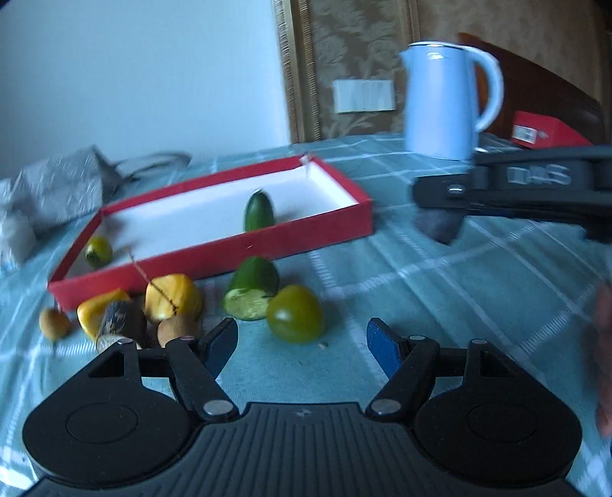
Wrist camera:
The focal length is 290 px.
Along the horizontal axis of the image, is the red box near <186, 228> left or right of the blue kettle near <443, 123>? Left.
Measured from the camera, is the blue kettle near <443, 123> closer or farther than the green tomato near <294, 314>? Farther.
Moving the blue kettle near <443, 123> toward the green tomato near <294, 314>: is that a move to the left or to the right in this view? Left.
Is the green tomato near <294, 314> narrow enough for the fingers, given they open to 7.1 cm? Yes.
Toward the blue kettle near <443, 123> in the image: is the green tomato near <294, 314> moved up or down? Up.
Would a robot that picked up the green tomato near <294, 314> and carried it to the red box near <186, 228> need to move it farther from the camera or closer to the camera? Farther.
